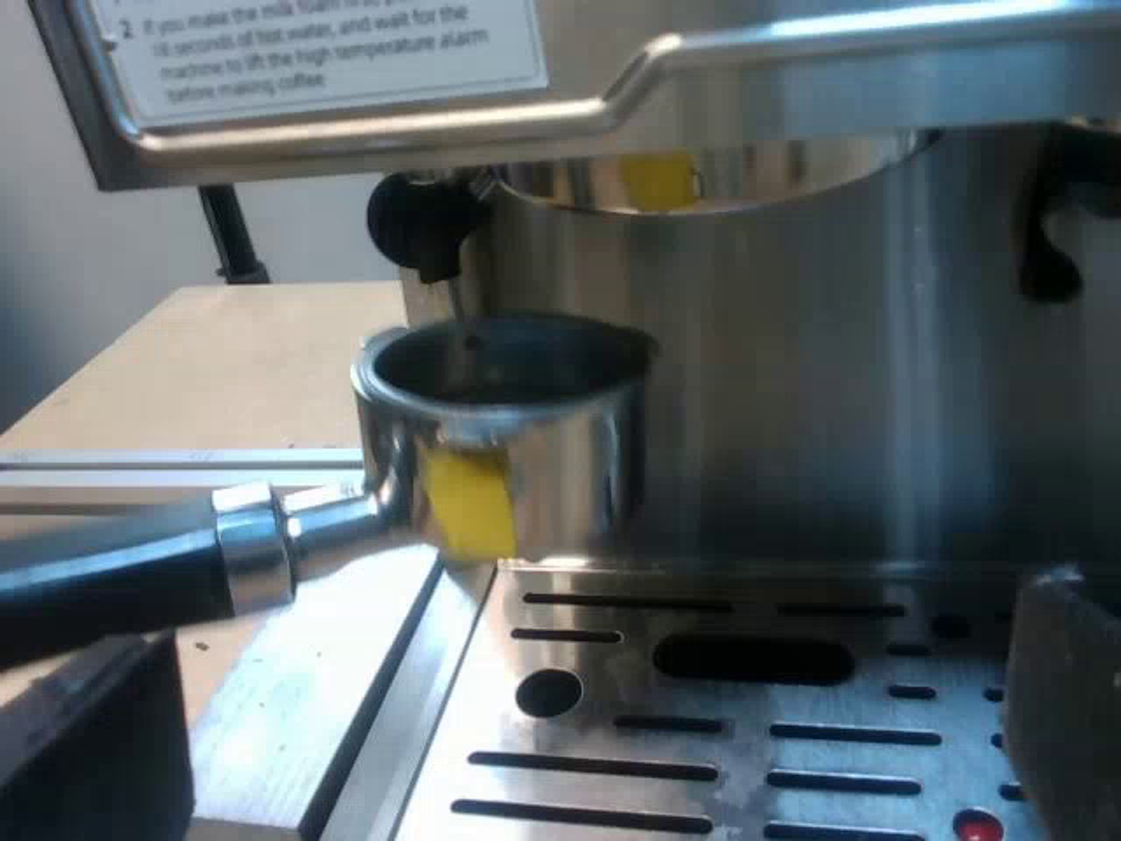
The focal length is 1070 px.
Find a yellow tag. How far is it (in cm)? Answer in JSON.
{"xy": [470, 500], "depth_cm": 20.6}
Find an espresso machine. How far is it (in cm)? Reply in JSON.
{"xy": [841, 388], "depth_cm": 29.9}
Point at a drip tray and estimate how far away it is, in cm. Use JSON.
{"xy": [736, 745], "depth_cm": 27.7}
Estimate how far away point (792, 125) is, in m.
0.16
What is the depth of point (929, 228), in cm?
27.4
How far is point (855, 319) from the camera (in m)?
0.29
